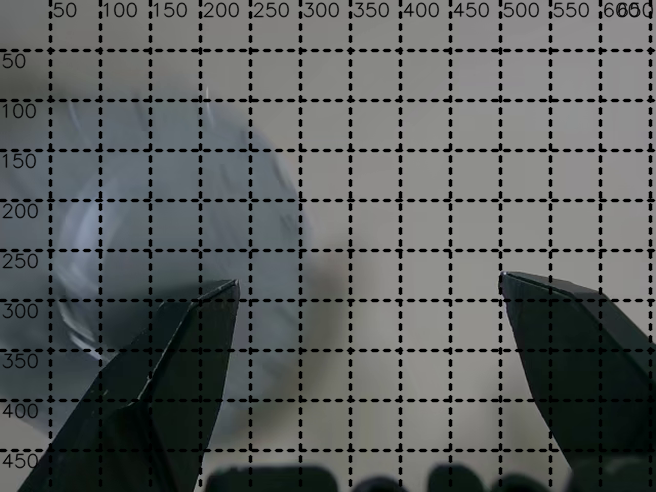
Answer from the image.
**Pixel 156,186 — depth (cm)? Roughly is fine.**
10

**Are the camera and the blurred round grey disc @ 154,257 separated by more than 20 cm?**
No

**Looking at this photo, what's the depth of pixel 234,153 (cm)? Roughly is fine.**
11

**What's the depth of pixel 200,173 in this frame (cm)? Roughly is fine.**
11

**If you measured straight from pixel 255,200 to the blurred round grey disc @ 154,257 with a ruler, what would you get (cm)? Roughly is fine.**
3

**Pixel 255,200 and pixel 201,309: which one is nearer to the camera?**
pixel 201,309

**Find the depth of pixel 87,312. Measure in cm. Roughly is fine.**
8

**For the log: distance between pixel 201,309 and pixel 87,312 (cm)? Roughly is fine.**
3

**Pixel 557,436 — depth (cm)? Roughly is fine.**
8

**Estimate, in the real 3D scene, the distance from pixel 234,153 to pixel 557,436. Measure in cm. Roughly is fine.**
10

